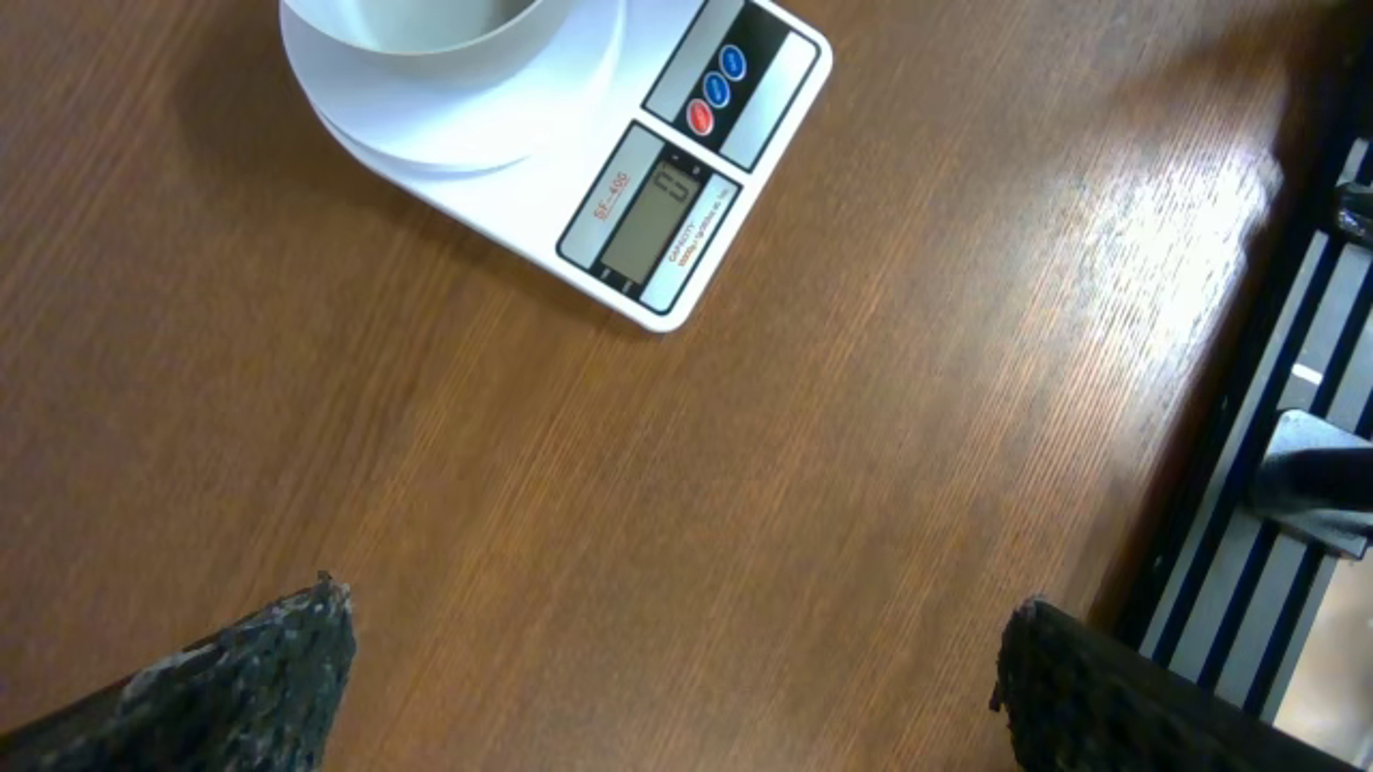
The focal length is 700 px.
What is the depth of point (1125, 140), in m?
0.321
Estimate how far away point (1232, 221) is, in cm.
31.7
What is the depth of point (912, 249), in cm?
31.5
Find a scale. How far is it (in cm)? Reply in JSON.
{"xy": [597, 159], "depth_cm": 29.6}
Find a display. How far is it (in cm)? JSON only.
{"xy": [670, 191], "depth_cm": 29.9}
